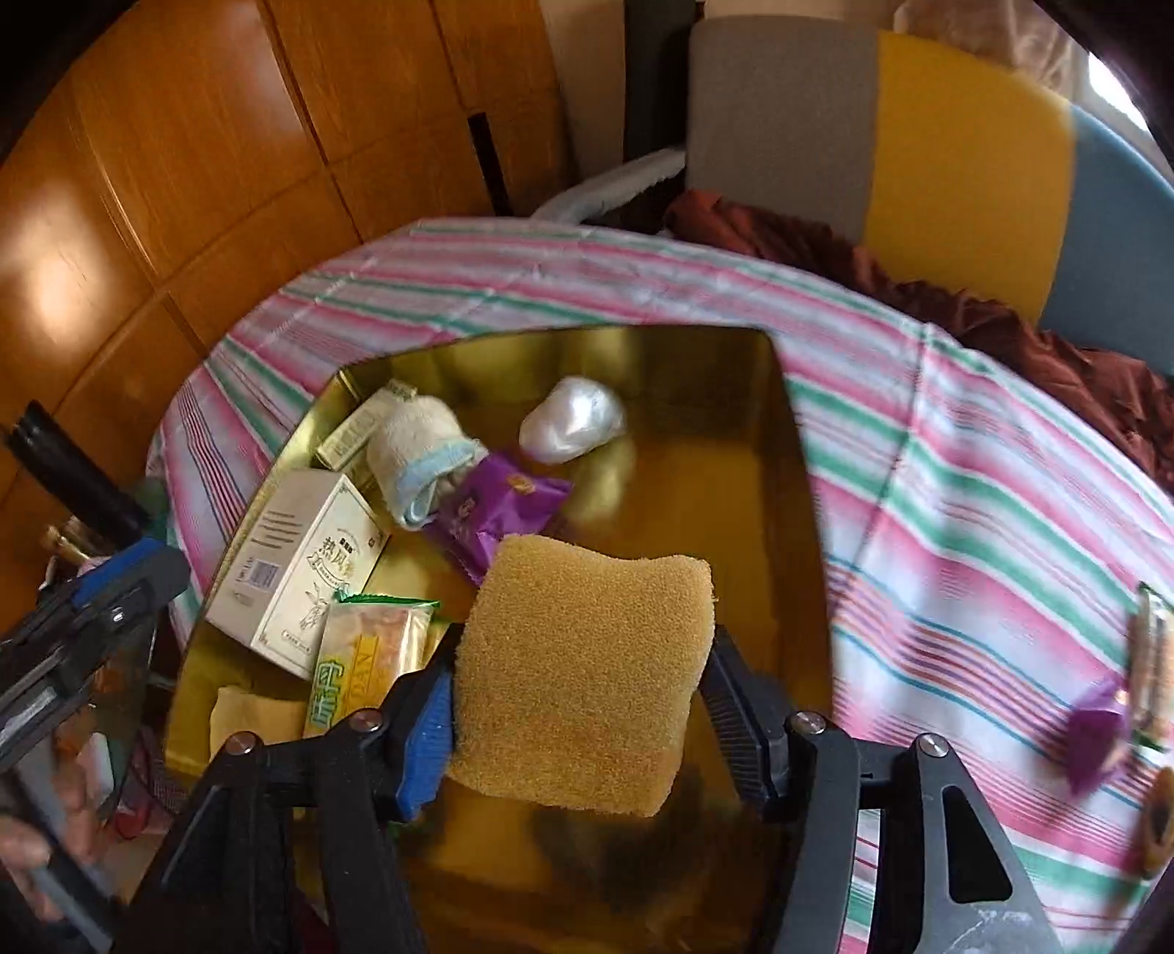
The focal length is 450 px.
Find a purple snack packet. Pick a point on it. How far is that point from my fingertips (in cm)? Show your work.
Where the fingertips would meet: pixel (587, 637), depth: about 12.9 cm
Purple snack packet: pixel (499, 501), depth: about 19.2 cm
Ahead = object depth - fingertip depth = 19.2 - 12.9 = 6.3 cm
Right of the fingertips: about -3.8 cm
Down from the fingertips: about -4.1 cm
Straight-line distance = sqrt(ahead^2 + right^2 + down^2) = sqrt(6.3^2 + (-3.8)^2 + (-4.1)^2) = 8.4 cm
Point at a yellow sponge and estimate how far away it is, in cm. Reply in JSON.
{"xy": [580, 654], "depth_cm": 9.4}
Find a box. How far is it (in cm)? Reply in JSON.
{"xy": [315, 541], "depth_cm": 17.9}
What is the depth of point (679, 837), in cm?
13.3
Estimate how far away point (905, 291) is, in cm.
29.8
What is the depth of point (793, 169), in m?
0.571
